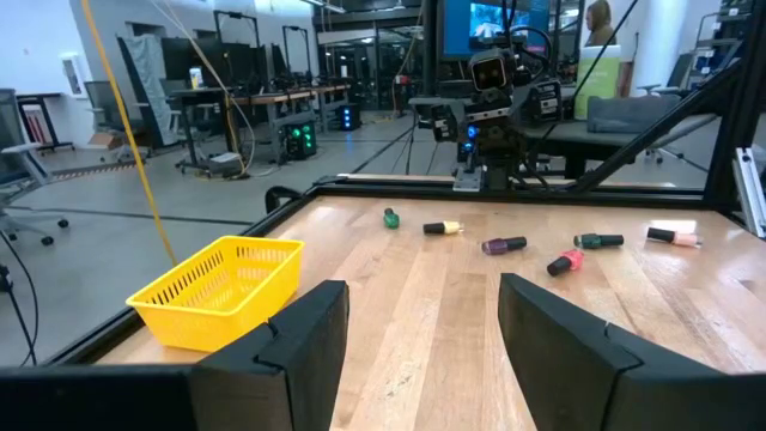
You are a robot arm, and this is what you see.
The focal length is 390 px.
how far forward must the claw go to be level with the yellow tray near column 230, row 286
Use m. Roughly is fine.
about 0.31 m
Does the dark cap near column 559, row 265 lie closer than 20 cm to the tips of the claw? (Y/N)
N
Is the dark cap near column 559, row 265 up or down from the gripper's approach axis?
down
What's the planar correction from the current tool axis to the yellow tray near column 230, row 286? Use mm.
199 mm to the left, then 179 mm down
